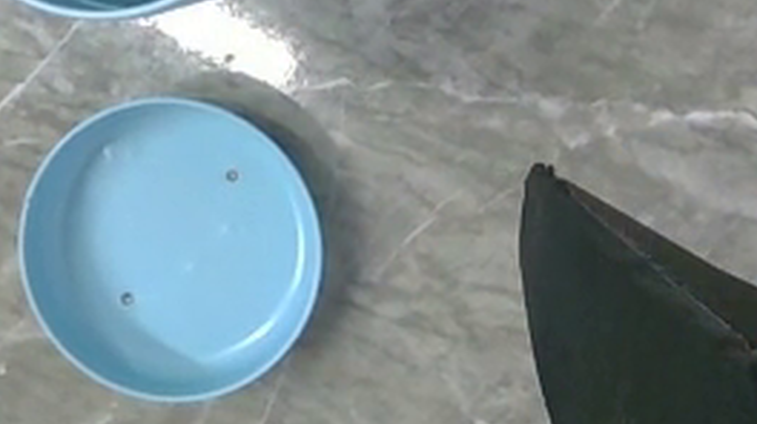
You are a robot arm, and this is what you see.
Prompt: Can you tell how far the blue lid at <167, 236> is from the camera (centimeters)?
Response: 43.3 centimeters from the camera.

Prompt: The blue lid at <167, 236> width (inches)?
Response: About 4.4 inches.

